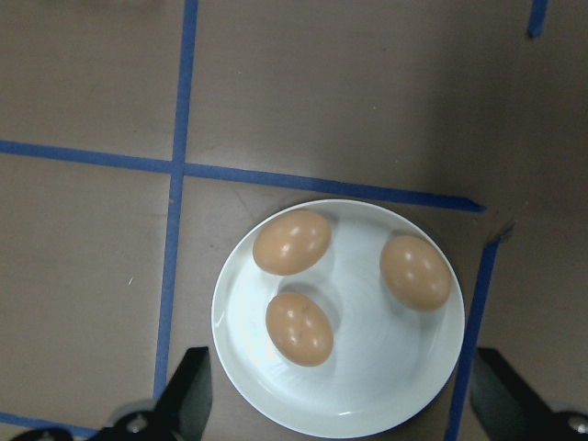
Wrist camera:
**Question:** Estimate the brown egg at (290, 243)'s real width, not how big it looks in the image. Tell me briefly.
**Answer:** That'd be about 5.7 cm.

